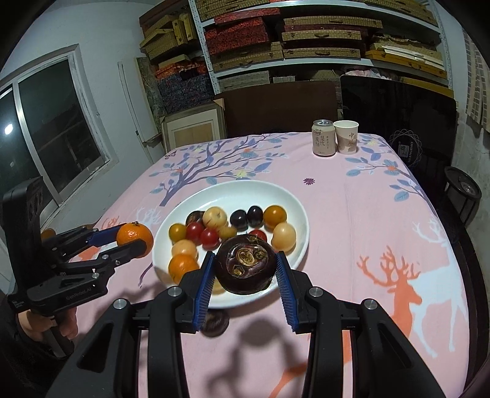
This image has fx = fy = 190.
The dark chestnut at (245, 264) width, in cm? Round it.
I'd say 4 centimeters.
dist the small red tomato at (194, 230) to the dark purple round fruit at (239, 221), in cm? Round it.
Around 7 centimeters, point to point.
